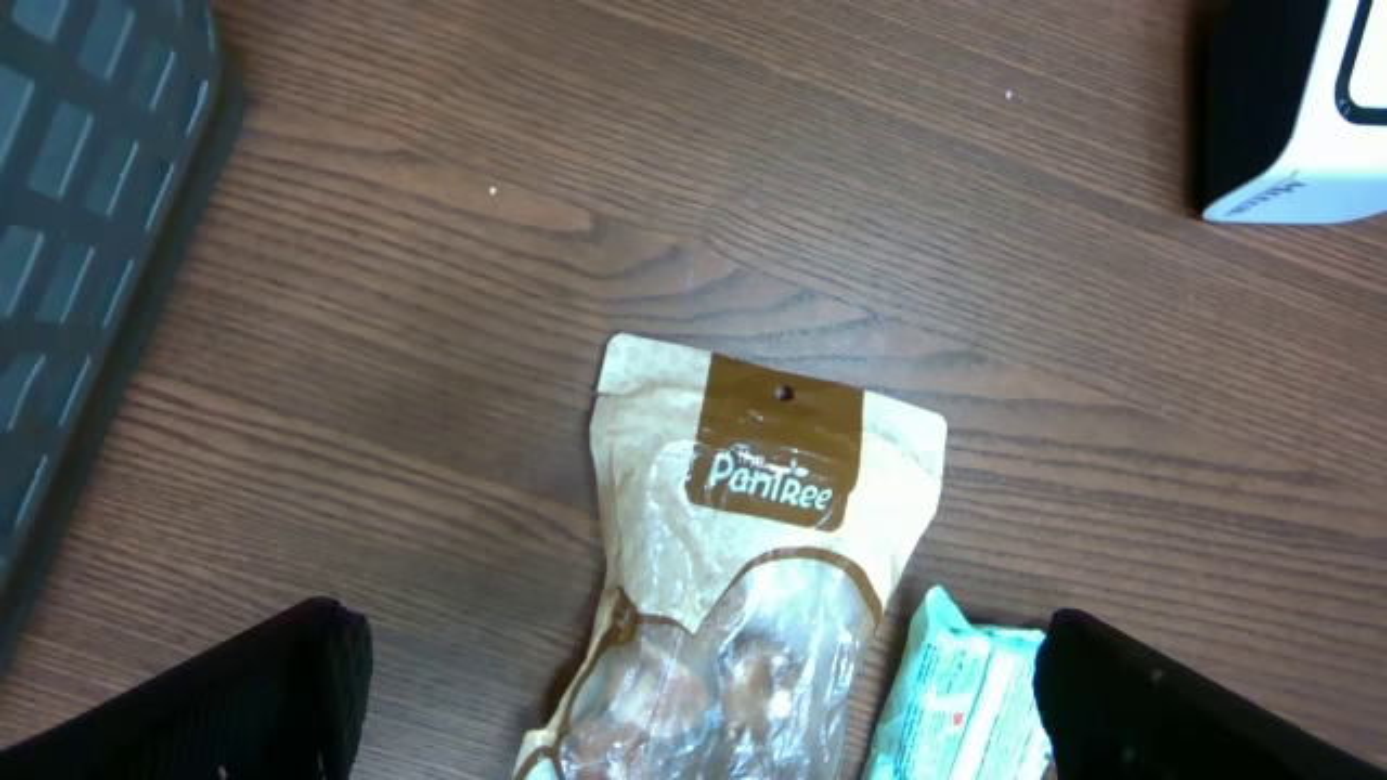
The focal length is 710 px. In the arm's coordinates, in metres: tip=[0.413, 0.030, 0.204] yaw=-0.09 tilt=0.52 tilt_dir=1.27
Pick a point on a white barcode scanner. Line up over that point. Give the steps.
White barcode scanner: pixel (1297, 50)
Spot straight below the gripper: (639, 500)
Error right in the picture ≈ 0.256 m
Error up in the picture ≈ 0.179 m
Picture right, in the arm's axes = (cos(yaw), sin(yaw)) = (cos(-0.09), sin(-0.09)) = (0.996, -0.090)
Picture up, in the arm's axes = (-sin(yaw), cos(yaw)) = (0.090, 0.996)
Move = error right × picture right + error up × picture up = 0.256 × (0.996, -0.090) + 0.179 × (0.090, 0.996) = (0.271, 0.155) m
Goal = tip + move = (0.413, 0.030) + (0.271, 0.155) = (0.684, 0.185) m
Length of the move = √(0.271² + 0.155²) = 0.312 m
Lined up before the move (within 0.02 m)? 0.312 ≥ 0.02, so no
